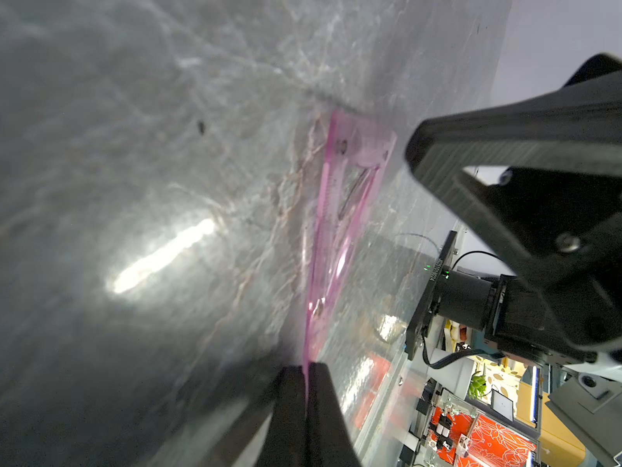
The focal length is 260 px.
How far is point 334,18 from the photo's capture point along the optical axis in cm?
7.0

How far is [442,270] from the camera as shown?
13.55 inches

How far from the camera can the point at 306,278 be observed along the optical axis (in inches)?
3.52

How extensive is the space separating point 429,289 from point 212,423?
307mm

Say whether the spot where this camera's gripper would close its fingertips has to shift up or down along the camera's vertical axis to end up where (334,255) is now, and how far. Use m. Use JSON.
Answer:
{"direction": "up", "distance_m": 0.042}

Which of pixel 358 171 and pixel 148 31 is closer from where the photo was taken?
pixel 148 31

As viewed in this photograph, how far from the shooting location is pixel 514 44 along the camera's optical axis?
1.288 ft

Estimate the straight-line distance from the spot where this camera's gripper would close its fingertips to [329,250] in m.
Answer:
0.045

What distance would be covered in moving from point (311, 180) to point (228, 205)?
0.031 metres

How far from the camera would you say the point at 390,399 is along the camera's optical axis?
30.4 centimetres

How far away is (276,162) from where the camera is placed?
6.5 centimetres

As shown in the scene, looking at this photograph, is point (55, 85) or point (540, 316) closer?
point (55, 85)

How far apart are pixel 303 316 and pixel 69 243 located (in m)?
0.072

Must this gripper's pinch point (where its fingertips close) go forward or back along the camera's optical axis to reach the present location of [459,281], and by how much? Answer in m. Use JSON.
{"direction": "forward", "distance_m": 0.237}

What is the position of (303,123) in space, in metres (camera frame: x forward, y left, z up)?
(0.069, 0.002, 0.027)

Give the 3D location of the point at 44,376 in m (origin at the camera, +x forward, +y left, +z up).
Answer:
(0.036, 0.039, -0.019)

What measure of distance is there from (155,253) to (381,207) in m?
0.108

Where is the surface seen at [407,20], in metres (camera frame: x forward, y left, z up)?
(0.106, -0.038, 0.079)

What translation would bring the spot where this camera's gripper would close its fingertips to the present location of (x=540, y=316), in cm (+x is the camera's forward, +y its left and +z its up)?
(17.7, -23.1, -2.7)

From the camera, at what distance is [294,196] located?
0.242ft

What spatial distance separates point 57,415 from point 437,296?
1.193 feet

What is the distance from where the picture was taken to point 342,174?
9.3 cm

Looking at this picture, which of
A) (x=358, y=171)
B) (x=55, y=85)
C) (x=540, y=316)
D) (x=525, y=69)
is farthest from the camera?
(x=525, y=69)

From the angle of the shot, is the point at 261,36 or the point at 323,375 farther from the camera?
the point at 323,375

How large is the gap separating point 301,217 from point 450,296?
0.316m

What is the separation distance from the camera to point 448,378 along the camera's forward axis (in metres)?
0.636

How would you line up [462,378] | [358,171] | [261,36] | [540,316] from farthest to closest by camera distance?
[462,378] > [540,316] > [358,171] > [261,36]
